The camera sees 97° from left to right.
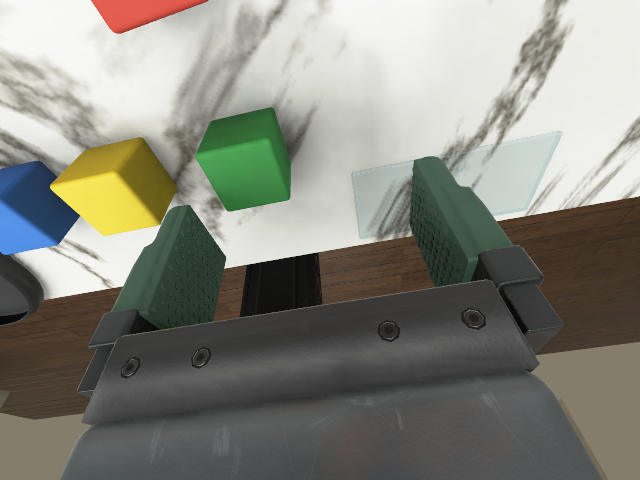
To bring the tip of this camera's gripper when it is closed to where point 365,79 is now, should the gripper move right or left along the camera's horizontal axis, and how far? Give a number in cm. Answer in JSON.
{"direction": "right", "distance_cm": 2.7}

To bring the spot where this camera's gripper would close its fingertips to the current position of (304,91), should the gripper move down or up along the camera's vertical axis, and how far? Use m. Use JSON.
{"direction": "up", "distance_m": 0.060}

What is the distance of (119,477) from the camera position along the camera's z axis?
5.2cm

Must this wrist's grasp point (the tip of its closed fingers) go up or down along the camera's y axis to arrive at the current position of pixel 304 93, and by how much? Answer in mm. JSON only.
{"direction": "up", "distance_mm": 59}

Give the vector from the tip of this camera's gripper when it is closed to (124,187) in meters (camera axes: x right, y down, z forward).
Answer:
(-0.083, -0.012, -0.002)

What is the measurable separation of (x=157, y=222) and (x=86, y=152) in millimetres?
50

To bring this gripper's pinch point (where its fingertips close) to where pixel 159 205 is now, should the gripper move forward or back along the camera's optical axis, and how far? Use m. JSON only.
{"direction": "forward", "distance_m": 0.018}

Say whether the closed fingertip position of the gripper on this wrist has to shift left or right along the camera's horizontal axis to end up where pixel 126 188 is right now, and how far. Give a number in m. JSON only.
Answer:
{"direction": "left", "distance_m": 0.083}

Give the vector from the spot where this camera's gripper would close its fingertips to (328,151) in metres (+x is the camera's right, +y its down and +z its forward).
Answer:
(0.011, -0.038, 0.029)

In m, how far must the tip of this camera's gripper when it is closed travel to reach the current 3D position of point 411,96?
0.079

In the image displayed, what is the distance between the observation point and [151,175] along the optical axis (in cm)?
14.7

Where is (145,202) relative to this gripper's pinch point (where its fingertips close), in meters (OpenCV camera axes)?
(-0.080, -0.007, 0.008)

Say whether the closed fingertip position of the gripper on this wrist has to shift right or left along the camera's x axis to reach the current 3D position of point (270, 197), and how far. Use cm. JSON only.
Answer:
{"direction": "left", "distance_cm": 1.8}

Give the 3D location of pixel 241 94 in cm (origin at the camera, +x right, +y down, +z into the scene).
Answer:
(-3.7, -6.9, 13.5)

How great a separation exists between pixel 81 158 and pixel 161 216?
0.046 metres

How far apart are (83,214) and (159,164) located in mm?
43

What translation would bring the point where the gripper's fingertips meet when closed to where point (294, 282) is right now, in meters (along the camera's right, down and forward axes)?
(-0.079, 0.153, 0.807)

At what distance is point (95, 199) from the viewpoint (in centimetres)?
13.2

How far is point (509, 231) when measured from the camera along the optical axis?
5.115 feet

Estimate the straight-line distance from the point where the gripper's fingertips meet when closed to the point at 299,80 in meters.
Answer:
0.063
